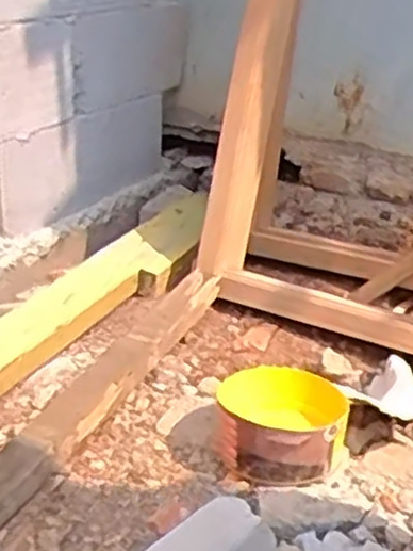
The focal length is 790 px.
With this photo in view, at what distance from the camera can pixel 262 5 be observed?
1.36 m

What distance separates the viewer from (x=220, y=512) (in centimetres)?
85.1

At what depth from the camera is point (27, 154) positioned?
5.111 feet

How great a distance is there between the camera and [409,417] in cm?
109.2

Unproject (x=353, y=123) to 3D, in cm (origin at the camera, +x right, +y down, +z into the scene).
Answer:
(36.2, -37.2, 190.1)

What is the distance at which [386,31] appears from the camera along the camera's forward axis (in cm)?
181.0

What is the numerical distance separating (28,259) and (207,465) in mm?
694

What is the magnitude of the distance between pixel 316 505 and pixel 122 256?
0.74 meters

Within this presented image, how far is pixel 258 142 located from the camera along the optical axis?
1.43m

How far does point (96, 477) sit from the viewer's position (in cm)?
103.3

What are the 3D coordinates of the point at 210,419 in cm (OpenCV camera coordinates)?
(0.8, 20.5, 113.1)

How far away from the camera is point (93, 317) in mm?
1393

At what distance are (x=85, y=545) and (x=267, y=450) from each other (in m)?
0.23

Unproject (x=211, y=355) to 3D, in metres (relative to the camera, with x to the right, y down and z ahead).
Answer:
(0.010, 0.131, 1.306)

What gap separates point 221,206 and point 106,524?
0.65 m

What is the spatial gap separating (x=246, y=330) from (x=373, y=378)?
0.775 feet

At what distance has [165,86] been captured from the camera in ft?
6.49

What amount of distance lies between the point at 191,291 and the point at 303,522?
1.801 ft
